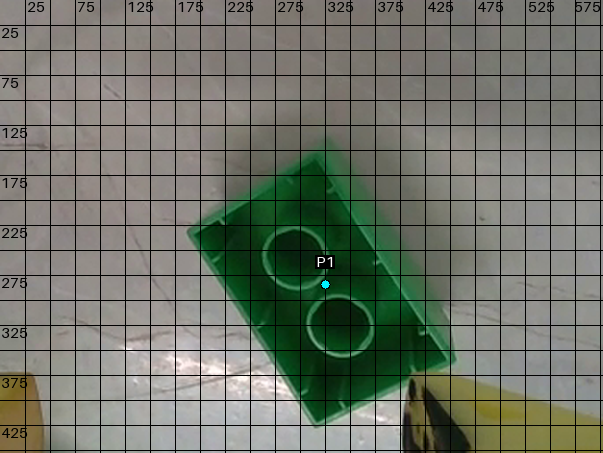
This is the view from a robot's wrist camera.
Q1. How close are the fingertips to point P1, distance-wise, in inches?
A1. 2.0

